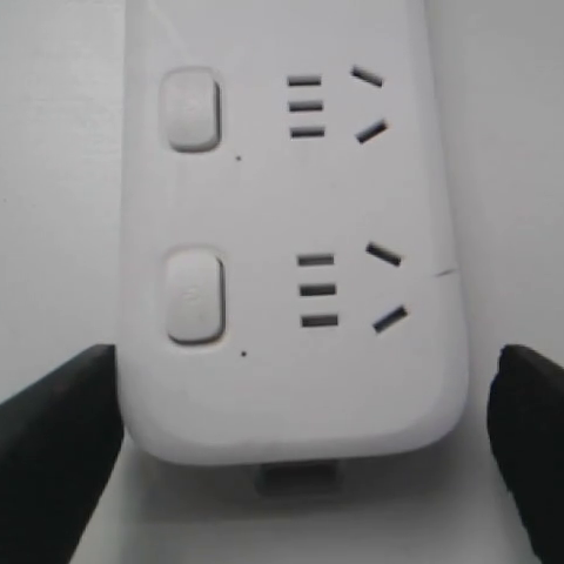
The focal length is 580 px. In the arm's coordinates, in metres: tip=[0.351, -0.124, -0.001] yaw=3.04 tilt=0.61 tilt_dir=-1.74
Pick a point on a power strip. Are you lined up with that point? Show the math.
Power strip: at (291, 329)
Going straight down, the gripper lands at: (315, 410)
Error right in the picture ≈ -0.006 m
Error up in the picture ≈ 0.016 m
Picture right, in the arm's axes = (cos(yaw), sin(yaw)) = (cos(3.04), sin(3.04)) = (-0.995, 0.101)
Picture up, in the arm's axes = (-sin(yaw), cos(yaw)) = (-0.101, -0.995)
Move = error right × picture right + error up × picture up = -0.006 × (-0.995, 0.101) + 0.016 × (-0.101, -0.995) = (0.004, -0.017) m
Goal = tip + move = (0.351, -0.124) + (0.004, -0.017) = (0.355, -0.141) m
Length of the move = √(0.004² + (-0.017)²) = 0.017 m
Lined up (within 0.02 m)? 0.017 < 0.02, so yes
